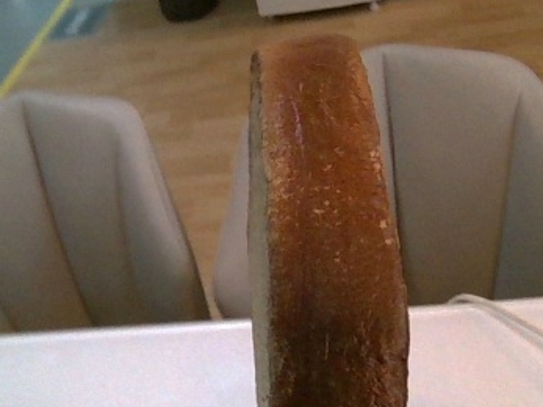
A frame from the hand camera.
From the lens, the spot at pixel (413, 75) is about 0.777 meters away.
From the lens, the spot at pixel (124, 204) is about 0.847 meters away.
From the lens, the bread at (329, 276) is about 0.081 meters away.
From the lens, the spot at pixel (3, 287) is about 0.945 meters away.
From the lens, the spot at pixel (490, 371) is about 0.598 meters away.
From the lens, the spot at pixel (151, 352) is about 0.701 meters away.
